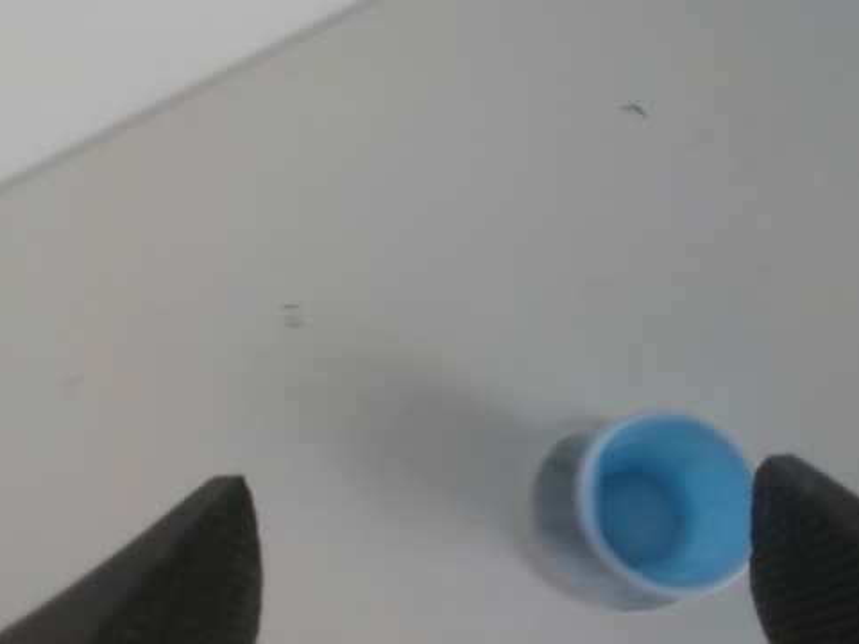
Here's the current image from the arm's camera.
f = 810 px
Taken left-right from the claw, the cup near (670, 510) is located eighty-three millimetres right.
